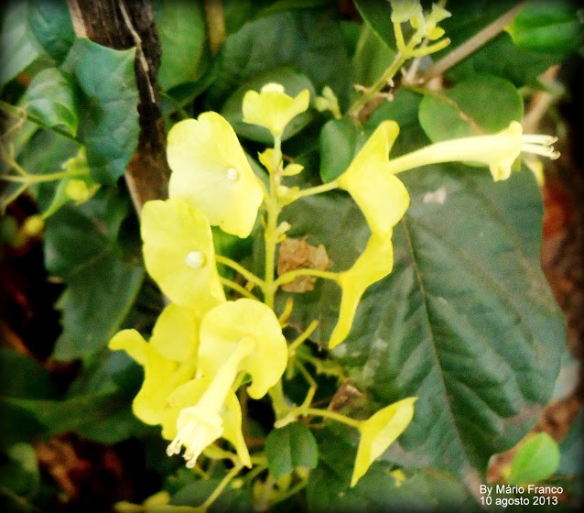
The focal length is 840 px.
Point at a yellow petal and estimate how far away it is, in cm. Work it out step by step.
Position in the image: (213, 173)
Edges: (184, 120), (248, 234)
Size in pixels = sqrt((248 - 184)^2 + (234 - 120)^2) = 131 px
True size ≈ 1.8 cm
Distance from the camera = focal length * true size / size in pixels = 840 * 1.8 / 131 = 11.5 cm
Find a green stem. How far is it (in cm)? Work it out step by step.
Position in the image: (273, 228)
Edges: (267, 305), (276, 136)
Size in pixels = sqrt((276 - 267)^2 + (305 - 136)^2) = 169 px
True size ≈ 2.5 cm
Distance from the camera = focal length * true size / size in pixels = 840 * 2.5 / 169 = 12.4 cm
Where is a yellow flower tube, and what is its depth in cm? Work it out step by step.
Position in the image: (481, 150)
Edges: (390, 161), (556, 139)
Size in pixels = sqrt((556 - 390)^2 + (161 - 139)^2) = 167 px
True size ≈ 2.4 cm
Distance from the camera = focal length * true size / size in pixels = 840 * 2.4 / 167 = 12.1 cm
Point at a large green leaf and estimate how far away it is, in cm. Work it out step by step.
Position in the image: (448, 313)
Edges: (409, 173), (483, 470)
Size in pixels = sqrt((483 - 409)^2 + (470 - 173)^2) = 306 px
True size ≈ 5.2 cm
Distance from the camera = focal length * true size / size in pixels = 840 * 5.2 / 306 = 14.3 cm
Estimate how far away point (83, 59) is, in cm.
12.6
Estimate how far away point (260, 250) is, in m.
0.134
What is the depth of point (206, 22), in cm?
15.3
